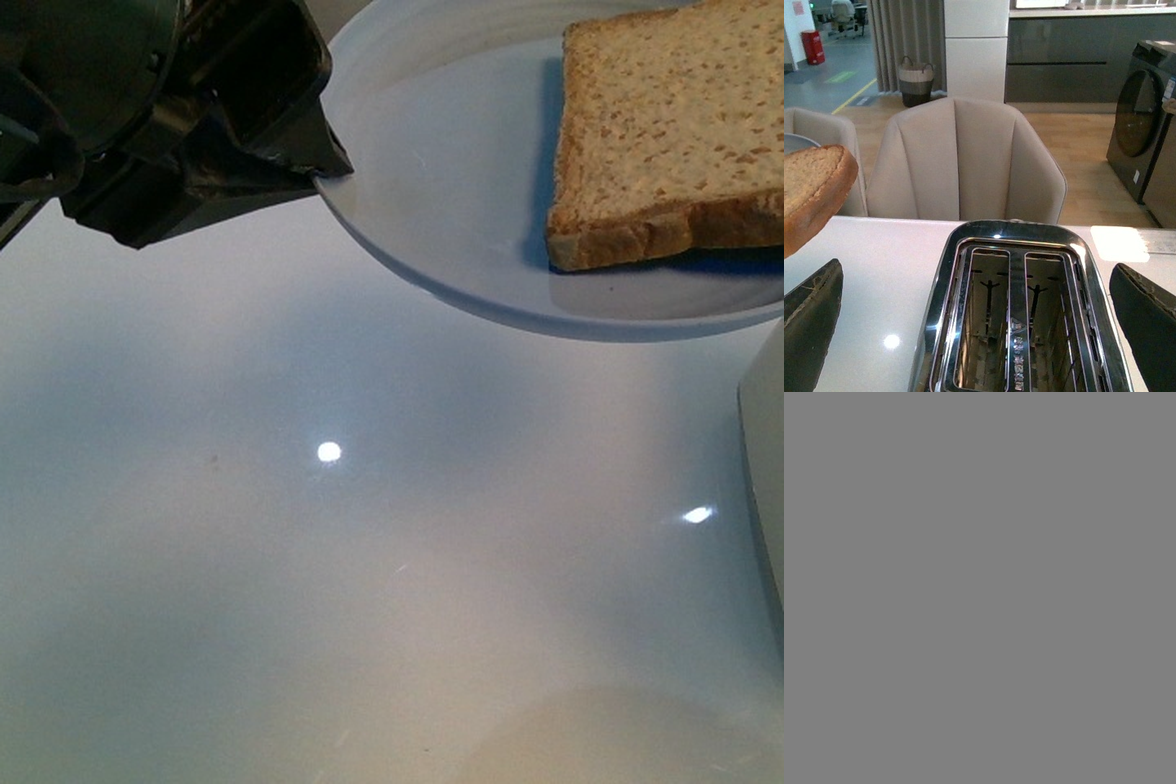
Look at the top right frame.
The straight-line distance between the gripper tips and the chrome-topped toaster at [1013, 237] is 25 centimeters.
